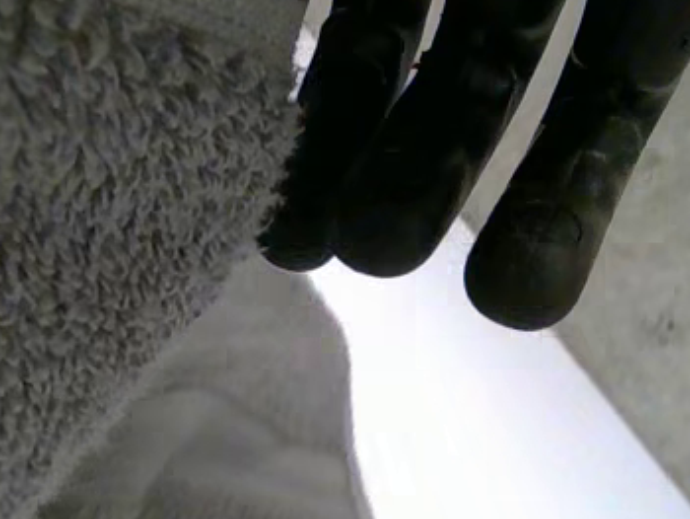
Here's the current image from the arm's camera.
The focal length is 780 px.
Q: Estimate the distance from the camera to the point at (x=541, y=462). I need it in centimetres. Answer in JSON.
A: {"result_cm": 48.5}
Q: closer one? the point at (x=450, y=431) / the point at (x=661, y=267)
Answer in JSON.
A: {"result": "point at (x=450, y=431)"}
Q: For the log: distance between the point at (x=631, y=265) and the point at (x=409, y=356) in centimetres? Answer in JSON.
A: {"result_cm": 29.4}
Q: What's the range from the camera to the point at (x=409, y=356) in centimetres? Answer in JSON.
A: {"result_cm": 45.9}
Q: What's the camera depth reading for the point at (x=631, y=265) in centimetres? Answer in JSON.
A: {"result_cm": 66.8}
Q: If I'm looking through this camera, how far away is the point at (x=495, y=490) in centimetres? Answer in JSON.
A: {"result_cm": 41.6}
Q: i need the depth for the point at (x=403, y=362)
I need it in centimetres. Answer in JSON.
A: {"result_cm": 44.8}
